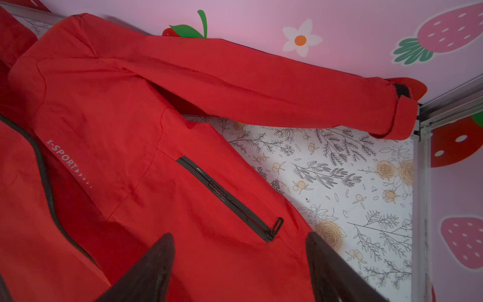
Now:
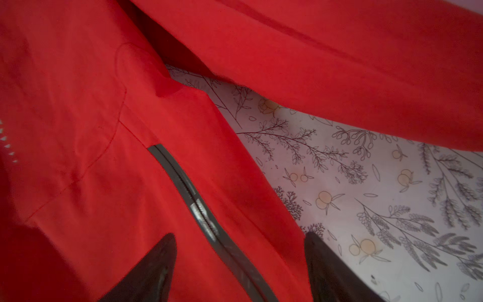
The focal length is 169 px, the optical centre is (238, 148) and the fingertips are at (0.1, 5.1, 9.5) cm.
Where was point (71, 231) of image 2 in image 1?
[137, 218]
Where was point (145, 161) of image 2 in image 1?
[175, 169]
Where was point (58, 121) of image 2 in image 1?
[112, 158]
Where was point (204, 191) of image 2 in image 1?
[215, 176]
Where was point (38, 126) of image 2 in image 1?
[99, 164]
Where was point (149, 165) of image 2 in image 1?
[178, 170]
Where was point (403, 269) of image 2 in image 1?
[319, 191]
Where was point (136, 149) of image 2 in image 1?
[168, 163]
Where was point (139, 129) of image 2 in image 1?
[170, 150]
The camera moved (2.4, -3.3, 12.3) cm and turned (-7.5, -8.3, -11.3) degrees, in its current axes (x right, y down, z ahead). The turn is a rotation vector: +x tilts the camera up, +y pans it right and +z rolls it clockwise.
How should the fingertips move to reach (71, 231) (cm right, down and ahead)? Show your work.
Match in image 1: (137, 218)
Lens distortion: small
Without the rotation = (137, 218) rotated by (7.5, 8.3, 11.3) degrees = (162, 173)
Parallax in x = 162 - 71 = 91 px
Pixels from centre = 162 - 238 = -76 px
Depth = (focal length * move right - pixels from centre * move ahead) / parallax = (169 * 2.4 - (-76) * 12.3) / 91 = (405.6 - (-934.8)) / 91 = 1340.4 / 91 = 14.7 cm
Right of the camera: about -14.5 cm
Down from the camera: about 6.7 cm
Offset = (right, down, depth) - fingertips = (-14.5, 6.7, 14.7) - (0.1, 5.1, 9.5) = (-14.6, 1.6, 5.2) cm
Between the fingers? no
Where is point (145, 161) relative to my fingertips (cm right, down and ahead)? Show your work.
Match in image 1: (175, 169)
Lens distortion: small
Without the rotation = (175, 169) rotated by (7.5, 8.3, 11.3) degrees = (201, 137)
Parallax in x = 201 - 145 = 56 px
Pixels from centre = 201 - 238 = -37 px
Depth = (focal length * move right - pixels from centre * move ahead) / parallax = (169 * 2.4 - (-37) * 12.3) / 56 = (405.6 - (-455.1)) / 56 = 860.7 / 56 = 15.4 cm
Right of the camera = (x - centre x) * depth / focal length = (145 - 238) * 15.4 / 169 = -8.5 cm
Down from the camera = (y - centre y) * depth / focal length = (161 - 148) * 15.4 / 169 = 1.2 cm
Offset = (right, down, depth) - fingertips = (-8.5, 1.2, 15.4) - (0.1, 5.1, 9.5) = (-8.6, -3.9, 5.9) cm
Between the fingers? no
